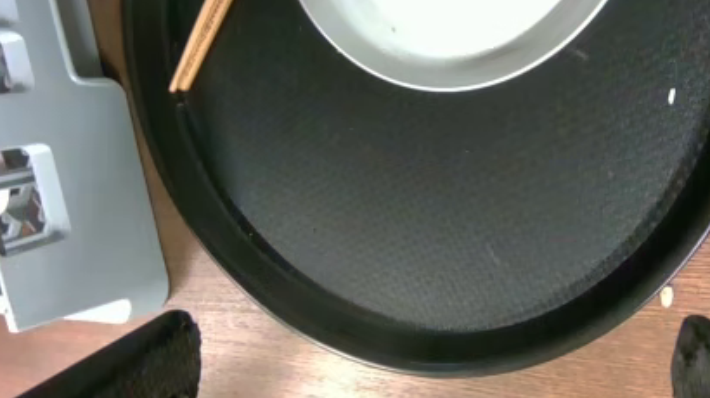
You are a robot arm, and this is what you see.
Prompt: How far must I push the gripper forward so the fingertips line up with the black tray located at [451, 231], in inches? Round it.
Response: 7

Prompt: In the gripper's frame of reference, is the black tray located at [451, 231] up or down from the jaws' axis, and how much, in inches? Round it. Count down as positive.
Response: 4

